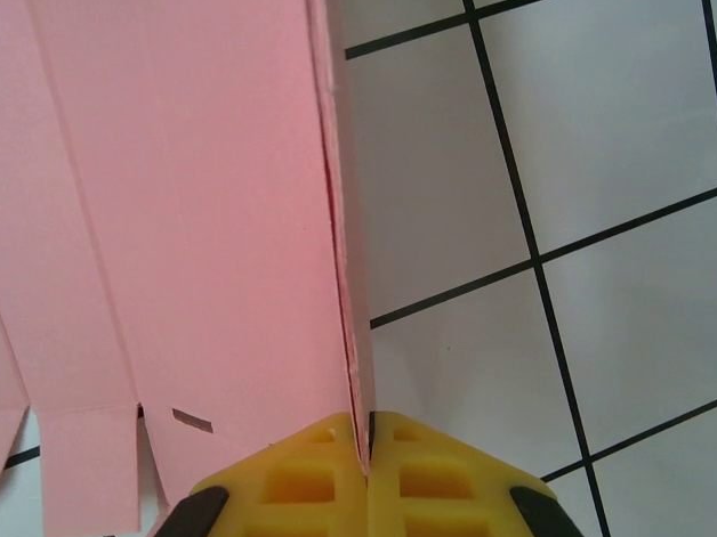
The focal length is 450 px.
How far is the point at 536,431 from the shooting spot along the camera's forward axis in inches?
7.91

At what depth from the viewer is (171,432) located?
0.526 feet

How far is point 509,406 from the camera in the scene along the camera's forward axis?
197mm

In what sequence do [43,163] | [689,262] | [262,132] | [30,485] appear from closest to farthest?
[262,132] < [43,163] < [30,485] < [689,262]

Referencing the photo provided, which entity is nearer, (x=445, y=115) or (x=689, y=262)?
(x=445, y=115)

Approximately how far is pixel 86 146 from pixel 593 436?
23.5 cm

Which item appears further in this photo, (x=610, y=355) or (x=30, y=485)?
(x=610, y=355)

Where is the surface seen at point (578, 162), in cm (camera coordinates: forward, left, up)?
(18.6, -9.1, 4.4)

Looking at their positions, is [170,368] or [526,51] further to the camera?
[526,51]

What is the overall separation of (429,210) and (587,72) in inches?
3.36

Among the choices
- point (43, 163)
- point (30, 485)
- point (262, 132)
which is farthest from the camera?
point (30, 485)

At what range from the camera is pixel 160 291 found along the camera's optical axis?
5.54 inches

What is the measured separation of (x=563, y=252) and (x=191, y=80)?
15.6 centimetres

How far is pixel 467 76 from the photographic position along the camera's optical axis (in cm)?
17.4

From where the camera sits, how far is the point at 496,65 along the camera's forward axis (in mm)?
175

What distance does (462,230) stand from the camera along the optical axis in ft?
0.597

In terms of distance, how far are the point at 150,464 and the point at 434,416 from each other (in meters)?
0.115

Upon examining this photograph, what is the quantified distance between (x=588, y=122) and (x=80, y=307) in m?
0.206

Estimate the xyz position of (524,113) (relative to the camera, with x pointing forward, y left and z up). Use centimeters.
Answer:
(17.9, -6.6, 6.2)

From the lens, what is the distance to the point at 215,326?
13.3 cm

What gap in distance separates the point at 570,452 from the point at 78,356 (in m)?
0.210

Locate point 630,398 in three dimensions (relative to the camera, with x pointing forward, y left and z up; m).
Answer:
(0.207, -0.126, -0.060)

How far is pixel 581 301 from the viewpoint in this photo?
0.196 metres
